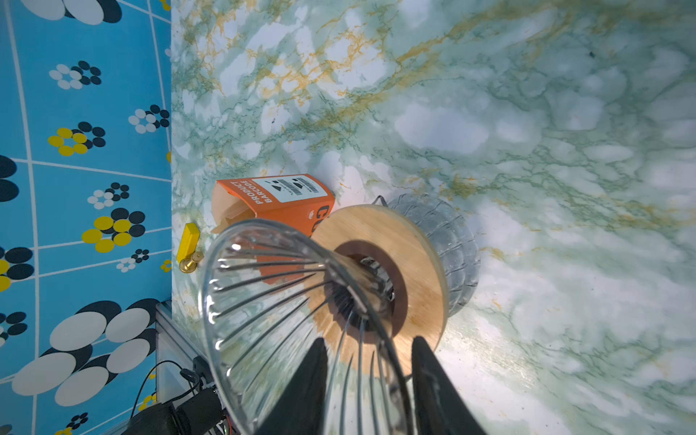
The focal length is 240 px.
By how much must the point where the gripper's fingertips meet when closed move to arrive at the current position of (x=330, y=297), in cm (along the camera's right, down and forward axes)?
(-2.5, 0.5, 7.3)

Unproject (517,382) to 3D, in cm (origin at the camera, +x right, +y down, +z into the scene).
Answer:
(12.7, 13.7, 20.6)

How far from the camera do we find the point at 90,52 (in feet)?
1.460

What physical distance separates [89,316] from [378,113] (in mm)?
736

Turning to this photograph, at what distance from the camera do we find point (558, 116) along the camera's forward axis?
17.7 cm

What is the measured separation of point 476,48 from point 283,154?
0.816 ft

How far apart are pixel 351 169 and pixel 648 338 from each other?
0.875 feet

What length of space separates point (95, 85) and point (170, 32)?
0.182 metres

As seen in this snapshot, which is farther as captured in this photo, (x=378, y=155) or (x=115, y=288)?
(x=115, y=288)

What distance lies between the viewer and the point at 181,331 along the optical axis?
1.830 ft

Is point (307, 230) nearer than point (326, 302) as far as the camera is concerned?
No

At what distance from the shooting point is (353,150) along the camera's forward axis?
0.272 metres

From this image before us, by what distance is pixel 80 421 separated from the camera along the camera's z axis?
55.5 centimetres

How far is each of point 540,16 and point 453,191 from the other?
0.134 meters

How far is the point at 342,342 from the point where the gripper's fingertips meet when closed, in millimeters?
73

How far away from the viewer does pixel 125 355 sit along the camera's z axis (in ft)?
1.955

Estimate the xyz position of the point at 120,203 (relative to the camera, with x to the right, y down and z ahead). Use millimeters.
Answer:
(-536, -15, 523)

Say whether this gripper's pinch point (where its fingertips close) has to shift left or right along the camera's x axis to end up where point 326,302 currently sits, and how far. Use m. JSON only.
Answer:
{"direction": "left", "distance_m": 0.028}

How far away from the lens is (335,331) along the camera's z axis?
0.534 ft

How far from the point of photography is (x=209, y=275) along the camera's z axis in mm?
119

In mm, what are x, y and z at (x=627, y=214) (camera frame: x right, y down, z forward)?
(174, 2, 163)

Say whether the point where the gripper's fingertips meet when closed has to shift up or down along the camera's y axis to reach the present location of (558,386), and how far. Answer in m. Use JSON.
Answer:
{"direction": "down", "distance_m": 0.080}

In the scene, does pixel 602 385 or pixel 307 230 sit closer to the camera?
pixel 602 385

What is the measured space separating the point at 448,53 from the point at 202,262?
1.752 ft

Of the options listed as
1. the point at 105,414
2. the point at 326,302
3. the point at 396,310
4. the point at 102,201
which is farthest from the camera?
the point at 105,414

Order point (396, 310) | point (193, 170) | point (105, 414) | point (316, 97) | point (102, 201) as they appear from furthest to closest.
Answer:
point (105, 414) > point (102, 201) > point (193, 170) > point (316, 97) > point (396, 310)

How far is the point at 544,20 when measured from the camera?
0.580 feet
